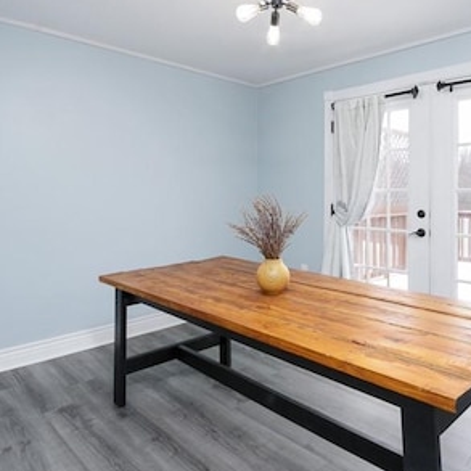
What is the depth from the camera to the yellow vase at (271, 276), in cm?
193.4
